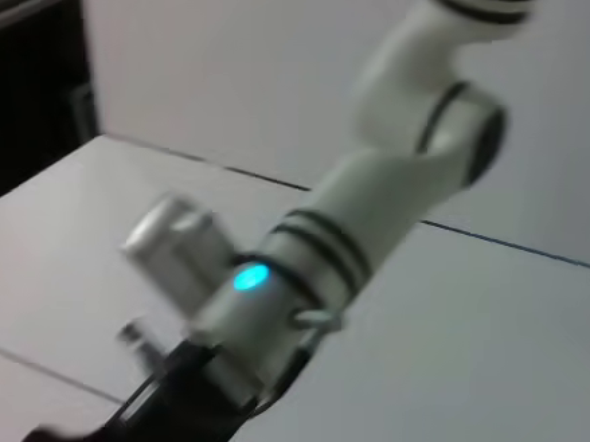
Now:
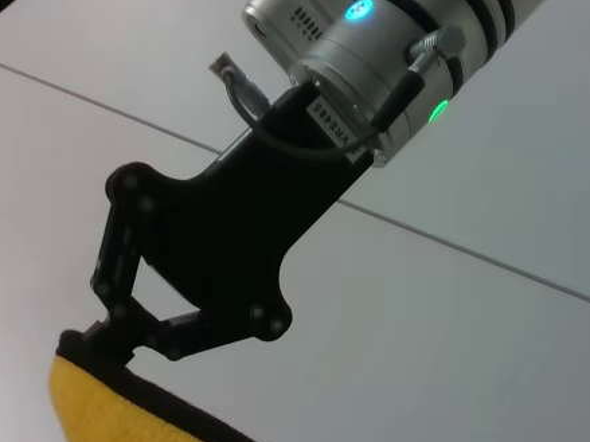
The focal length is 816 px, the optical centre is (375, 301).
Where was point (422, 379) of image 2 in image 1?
out of view
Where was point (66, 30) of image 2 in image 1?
out of view
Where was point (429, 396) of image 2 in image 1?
out of view
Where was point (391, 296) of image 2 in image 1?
out of view
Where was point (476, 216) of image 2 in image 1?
out of view
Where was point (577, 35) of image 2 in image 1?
[468, 298]
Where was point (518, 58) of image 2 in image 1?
[416, 315]
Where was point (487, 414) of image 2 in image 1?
out of view
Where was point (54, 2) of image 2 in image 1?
out of view
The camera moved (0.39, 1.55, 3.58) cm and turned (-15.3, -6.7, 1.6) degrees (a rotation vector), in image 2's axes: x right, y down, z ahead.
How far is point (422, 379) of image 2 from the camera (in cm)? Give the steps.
In image 1: out of view, so can't triangulate
Estimated depth ≈ 55.4 cm
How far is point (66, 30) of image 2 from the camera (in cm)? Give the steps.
In image 1: out of view, so can't triangulate
Estimated depth ≈ 78.9 cm
